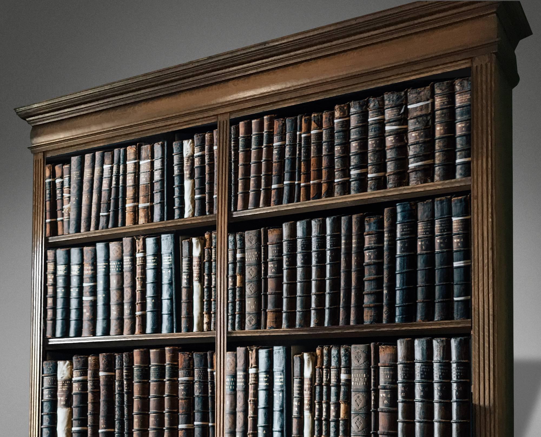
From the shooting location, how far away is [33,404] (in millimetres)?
2402

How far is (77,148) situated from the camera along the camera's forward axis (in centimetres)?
247

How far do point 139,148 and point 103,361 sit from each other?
2.42 feet

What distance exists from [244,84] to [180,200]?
1.43ft

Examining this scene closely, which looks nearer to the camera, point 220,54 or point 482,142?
point 482,142

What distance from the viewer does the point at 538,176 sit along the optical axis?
1947mm

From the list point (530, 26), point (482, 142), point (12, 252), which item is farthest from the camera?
point (12, 252)

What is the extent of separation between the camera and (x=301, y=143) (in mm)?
1980

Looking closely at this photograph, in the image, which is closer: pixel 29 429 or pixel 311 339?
pixel 311 339

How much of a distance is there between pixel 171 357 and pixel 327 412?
1.89 ft

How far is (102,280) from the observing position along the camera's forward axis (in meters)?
2.31

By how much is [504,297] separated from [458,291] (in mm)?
116

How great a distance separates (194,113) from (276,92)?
1.04ft

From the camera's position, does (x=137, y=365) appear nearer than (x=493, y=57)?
No

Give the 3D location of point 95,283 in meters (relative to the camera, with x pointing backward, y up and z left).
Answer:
(-2.34, -0.23, 0.62)

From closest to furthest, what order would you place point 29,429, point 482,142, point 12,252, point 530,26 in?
point 482,142, point 530,26, point 29,429, point 12,252

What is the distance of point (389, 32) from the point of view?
1.80 meters

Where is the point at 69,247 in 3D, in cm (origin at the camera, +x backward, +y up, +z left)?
(-252, -11, 76)

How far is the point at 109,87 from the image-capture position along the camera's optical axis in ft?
7.61

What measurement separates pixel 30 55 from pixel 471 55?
2189mm

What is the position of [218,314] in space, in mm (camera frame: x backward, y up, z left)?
(-2037, -295, 159)

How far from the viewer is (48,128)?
8.33 ft

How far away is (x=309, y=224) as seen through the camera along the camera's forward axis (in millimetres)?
1928
